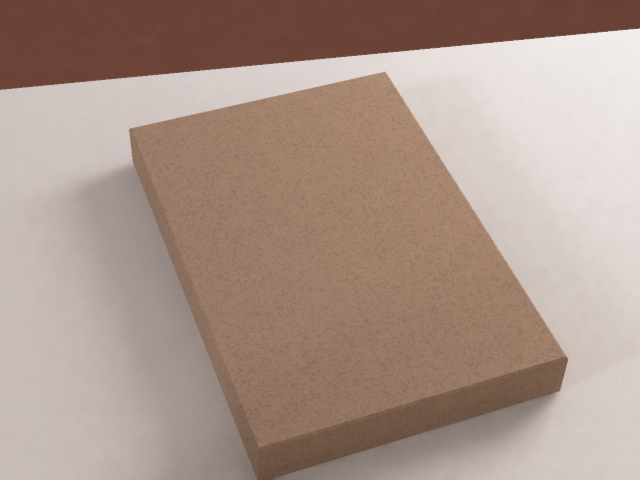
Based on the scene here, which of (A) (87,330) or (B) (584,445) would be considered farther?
(A) (87,330)

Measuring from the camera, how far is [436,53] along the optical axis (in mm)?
579

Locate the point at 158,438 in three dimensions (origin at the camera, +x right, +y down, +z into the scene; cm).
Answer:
(-5.5, 6.8, 43.1)

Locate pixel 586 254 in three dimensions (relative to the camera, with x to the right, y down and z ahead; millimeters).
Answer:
(105, 6, 494)

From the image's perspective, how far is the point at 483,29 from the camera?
262.5 cm

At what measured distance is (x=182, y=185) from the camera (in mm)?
487

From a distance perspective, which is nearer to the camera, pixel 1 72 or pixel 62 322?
pixel 62 322

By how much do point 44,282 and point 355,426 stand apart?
140 mm

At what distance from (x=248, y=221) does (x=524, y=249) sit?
0.110 m

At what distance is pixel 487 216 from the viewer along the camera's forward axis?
507 mm

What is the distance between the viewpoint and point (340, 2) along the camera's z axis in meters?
2.680

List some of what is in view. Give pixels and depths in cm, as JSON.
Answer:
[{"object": "box", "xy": [338, 274], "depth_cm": 45.7}]

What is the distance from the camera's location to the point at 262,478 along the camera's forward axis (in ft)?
1.369

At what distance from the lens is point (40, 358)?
45.3cm

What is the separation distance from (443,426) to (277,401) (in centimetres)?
6.1

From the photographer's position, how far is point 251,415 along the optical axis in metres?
0.413

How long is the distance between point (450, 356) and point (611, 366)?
0.066 m

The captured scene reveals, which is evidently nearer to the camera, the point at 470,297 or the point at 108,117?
the point at 470,297
